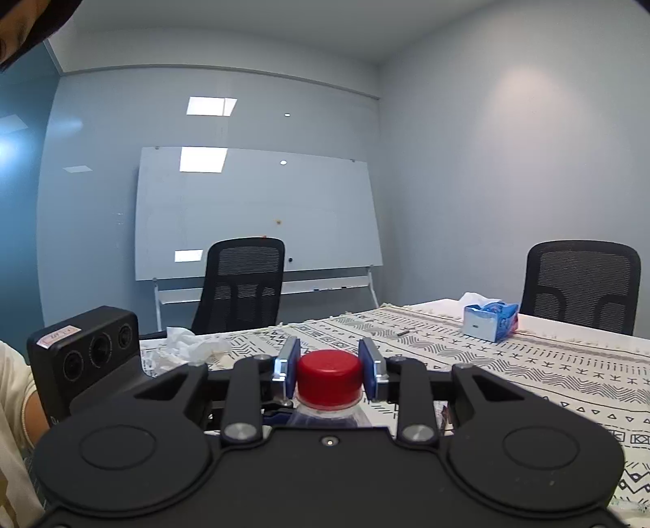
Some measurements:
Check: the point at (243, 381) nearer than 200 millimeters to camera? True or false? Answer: true
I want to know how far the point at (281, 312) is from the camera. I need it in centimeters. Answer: Its depth is about 215 centimeters.
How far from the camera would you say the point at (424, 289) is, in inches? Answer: The point at (424, 289) sits about 90 inches away.
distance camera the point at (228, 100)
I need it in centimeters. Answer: 201 centimeters from the camera.
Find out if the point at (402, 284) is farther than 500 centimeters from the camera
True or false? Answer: false
